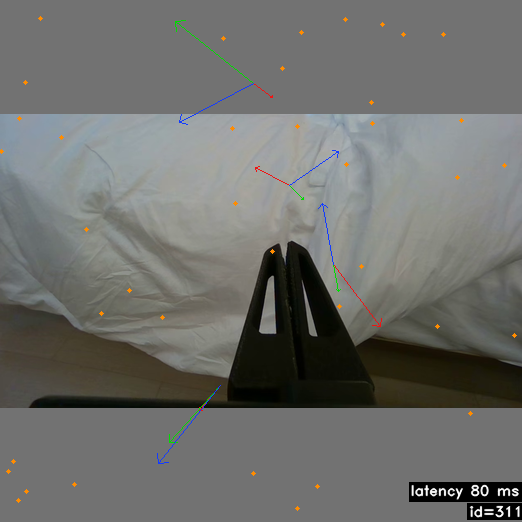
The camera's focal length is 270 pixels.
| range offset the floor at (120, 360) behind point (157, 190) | 35.3 cm. |
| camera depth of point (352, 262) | 34.2 cm. |
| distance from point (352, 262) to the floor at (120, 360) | 73.7 cm. |
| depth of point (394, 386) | 73.0 cm. |
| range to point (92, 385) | 73.1 cm. |
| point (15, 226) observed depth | 45.3 cm. |
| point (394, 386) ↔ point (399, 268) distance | 55.9 cm. |
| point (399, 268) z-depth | 32.9 cm. |
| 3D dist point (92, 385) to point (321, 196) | 77.9 cm. |
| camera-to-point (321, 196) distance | 39.3 cm. |
